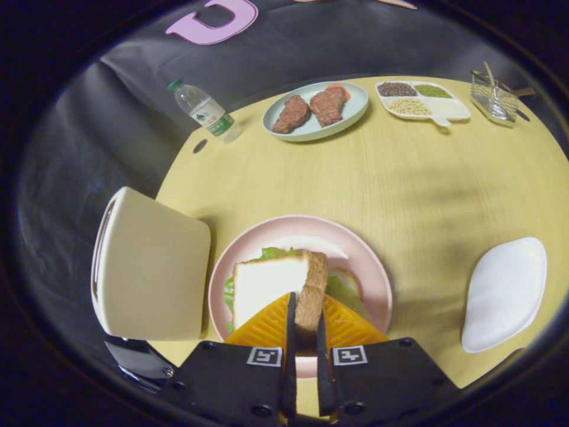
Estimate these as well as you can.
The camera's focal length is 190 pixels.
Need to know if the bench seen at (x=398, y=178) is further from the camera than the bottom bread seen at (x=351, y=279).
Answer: Yes
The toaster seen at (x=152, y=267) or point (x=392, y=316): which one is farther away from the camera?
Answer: The toaster seen at (x=152, y=267)
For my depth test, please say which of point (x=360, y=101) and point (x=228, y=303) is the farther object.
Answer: Point (x=360, y=101)
